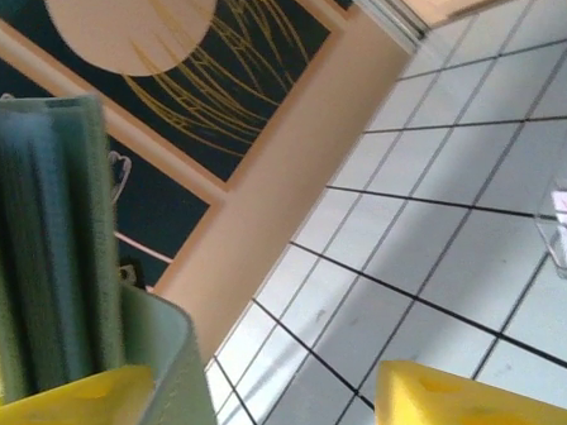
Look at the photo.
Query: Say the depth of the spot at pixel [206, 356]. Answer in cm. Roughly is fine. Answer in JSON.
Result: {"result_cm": 81}
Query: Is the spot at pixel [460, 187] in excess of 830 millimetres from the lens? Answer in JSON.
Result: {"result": false}
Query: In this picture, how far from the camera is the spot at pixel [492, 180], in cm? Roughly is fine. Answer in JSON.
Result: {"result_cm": 47}
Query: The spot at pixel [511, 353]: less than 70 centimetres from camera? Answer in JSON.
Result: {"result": true}
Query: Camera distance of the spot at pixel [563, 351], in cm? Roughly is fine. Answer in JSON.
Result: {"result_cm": 33}
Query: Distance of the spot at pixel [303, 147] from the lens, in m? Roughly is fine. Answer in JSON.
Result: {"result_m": 0.83}
